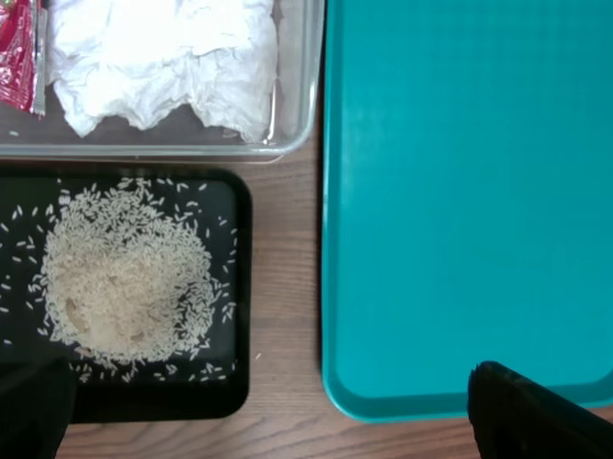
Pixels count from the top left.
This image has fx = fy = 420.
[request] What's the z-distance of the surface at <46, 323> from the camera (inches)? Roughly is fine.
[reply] It's 12 inches away.
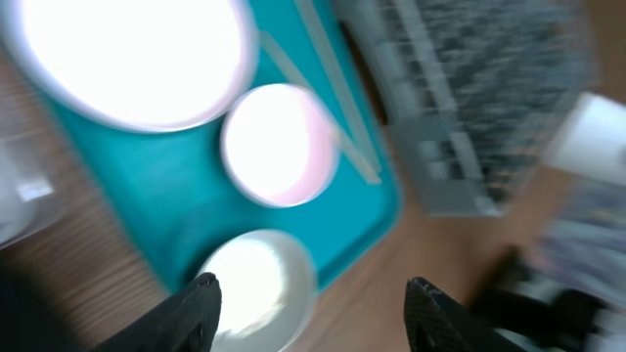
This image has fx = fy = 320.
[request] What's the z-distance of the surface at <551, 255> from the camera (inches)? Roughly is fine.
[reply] It's 31 inches away.
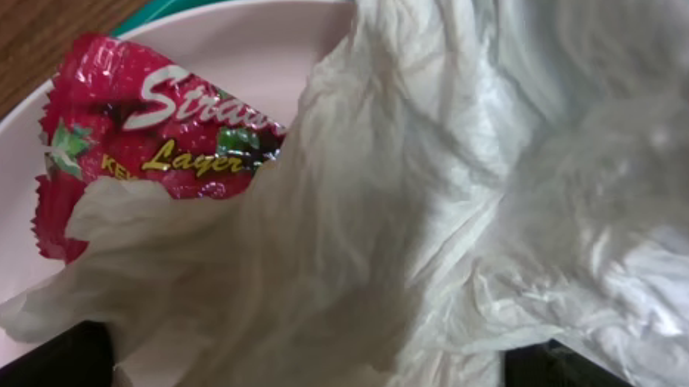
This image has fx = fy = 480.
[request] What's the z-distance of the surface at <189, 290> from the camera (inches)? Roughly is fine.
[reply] It's 4 inches away.
